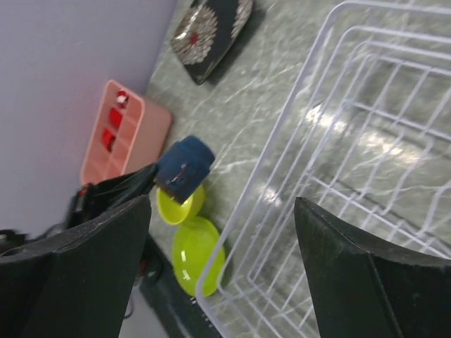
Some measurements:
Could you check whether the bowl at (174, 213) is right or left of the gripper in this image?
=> Left.
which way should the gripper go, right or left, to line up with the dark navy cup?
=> Left.
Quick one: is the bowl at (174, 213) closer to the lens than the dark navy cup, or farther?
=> Farther.
